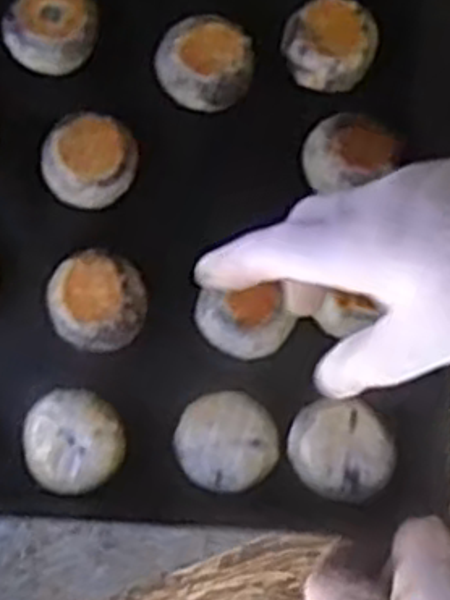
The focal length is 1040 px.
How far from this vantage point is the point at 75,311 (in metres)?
0.548

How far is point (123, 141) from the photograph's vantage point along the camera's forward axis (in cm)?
57.1

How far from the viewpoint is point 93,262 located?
1.826 feet

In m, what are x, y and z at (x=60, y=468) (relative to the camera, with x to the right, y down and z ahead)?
(-0.084, 0.086, 0.527)

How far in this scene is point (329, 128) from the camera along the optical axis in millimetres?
582

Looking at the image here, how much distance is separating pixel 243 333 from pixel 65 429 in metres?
0.106

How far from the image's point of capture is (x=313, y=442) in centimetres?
53.6

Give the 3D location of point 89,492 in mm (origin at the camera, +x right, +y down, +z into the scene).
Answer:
(-69, 99, 525)

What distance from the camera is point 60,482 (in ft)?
1.727

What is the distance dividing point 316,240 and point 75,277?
0.516 ft

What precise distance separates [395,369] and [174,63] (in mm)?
235

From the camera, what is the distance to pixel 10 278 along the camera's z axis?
0.587m

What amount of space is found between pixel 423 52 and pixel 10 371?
1.011 feet

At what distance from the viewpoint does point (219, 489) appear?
1.745 ft

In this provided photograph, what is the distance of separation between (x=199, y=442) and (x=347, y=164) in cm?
17.4

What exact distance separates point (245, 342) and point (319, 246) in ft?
0.384

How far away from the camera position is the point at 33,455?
0.529m

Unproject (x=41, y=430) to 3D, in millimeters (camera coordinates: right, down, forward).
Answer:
(-94, 68, 529)

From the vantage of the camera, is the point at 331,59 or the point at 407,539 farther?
the point at 331,59
